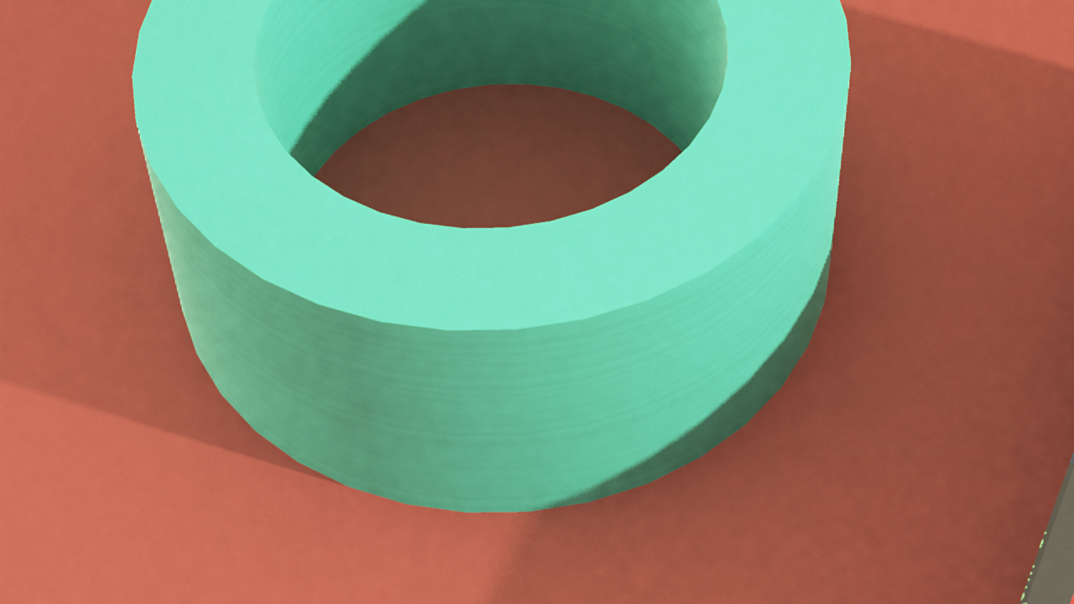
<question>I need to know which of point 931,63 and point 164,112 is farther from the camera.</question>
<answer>point 931,63</answer>
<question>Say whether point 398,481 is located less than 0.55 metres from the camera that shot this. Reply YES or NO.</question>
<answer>YES</answer>
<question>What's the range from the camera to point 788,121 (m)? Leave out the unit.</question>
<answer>0.361</answer>
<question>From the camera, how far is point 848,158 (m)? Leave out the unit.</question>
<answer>0.420</answer>
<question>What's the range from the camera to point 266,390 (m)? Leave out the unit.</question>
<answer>0.372</answer>
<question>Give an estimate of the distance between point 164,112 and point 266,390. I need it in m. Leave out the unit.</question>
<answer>0.047</answer>
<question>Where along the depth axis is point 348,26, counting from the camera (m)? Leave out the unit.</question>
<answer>0.408</answer>
